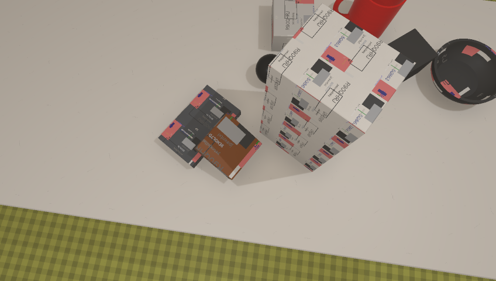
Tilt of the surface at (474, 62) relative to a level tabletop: 42 degrees
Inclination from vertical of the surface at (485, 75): 43 degrees
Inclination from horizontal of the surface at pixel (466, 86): 0 degrees
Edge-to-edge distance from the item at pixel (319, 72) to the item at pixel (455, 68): 181 mm
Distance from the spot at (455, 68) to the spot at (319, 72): 421 mm
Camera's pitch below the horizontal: 75 degrees
